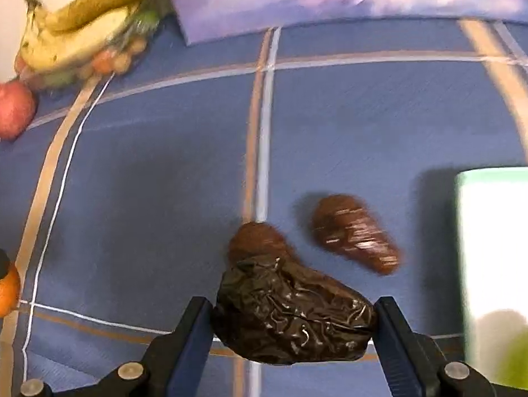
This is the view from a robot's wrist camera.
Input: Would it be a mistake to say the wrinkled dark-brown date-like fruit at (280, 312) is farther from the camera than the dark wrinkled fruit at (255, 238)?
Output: yes
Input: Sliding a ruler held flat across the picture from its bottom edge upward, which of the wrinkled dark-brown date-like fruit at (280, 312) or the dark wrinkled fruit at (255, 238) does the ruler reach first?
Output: the wrinkled dark-brown date-like fruit
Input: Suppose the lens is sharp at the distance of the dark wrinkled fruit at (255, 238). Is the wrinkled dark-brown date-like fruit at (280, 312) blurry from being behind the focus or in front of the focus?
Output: in front of the focus
